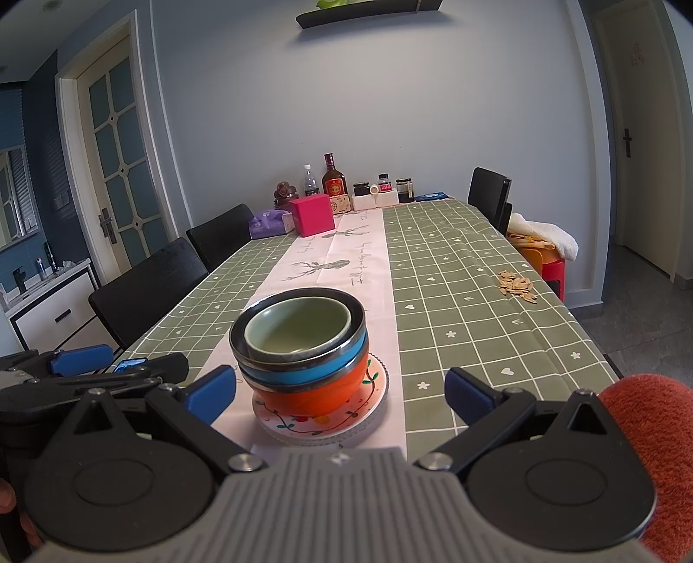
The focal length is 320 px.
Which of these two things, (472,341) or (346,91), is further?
(346,91)

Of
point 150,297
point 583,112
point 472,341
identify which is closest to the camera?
point 472,341

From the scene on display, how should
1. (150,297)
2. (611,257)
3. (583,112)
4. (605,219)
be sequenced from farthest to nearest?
(611,257) > (605,219) > (583,112) > (150,297)

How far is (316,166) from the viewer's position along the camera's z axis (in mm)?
1325

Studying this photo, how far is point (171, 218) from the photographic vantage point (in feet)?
4.90

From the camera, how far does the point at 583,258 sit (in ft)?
4.34

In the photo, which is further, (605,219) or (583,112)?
(605,219)

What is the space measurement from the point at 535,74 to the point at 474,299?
127.7 centimetres

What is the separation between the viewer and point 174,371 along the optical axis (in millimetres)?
177

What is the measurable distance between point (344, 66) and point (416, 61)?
0.30 meters

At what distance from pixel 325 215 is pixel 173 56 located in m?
1.21

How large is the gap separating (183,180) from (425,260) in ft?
4.31

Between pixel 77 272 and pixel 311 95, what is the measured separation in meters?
1.77

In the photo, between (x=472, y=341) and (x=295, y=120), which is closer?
(x=472, y=341)

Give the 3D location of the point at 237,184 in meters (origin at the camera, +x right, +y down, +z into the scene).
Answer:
(-0.483, -0.494, 1.395)

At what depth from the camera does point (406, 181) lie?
125.6 centimetres

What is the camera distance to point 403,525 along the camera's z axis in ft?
0.13

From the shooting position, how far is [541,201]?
125.1 cm

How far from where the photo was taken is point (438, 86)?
1115 mm

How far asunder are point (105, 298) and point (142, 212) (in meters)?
1.41

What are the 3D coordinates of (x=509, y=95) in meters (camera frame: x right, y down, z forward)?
(0.723, -0.843, 1.076)

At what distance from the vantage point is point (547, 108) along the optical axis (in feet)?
3.48

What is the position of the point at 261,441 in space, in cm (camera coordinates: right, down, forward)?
(-8.4, 15.7, 30.8)
